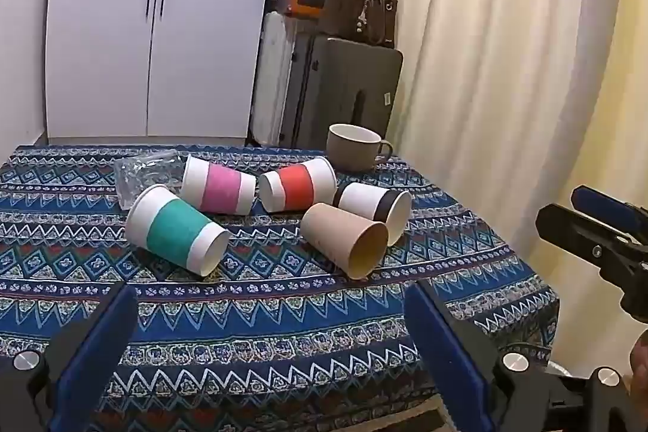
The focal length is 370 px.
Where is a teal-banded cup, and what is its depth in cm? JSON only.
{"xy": [176, 233], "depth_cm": 35.0}
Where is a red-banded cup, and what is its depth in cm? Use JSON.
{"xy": [297, 183], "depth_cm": 48.7}
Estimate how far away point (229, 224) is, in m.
0.468
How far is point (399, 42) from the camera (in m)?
1.348
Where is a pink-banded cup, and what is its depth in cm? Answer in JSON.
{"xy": [219, 185], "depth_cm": 45.2}
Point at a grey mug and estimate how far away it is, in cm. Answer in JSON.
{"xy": [352, 146], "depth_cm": 64.4}
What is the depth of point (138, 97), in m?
1.592
